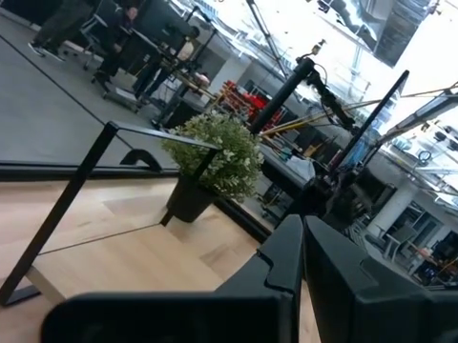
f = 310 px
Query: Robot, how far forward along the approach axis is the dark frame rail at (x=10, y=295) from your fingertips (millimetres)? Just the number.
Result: 117
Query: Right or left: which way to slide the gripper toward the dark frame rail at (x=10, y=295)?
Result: left
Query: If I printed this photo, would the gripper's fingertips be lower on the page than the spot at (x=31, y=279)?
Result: no
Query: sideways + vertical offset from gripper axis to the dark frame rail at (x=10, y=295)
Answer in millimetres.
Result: left: 241 and down: 135
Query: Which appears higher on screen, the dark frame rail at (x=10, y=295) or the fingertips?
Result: the fingertips
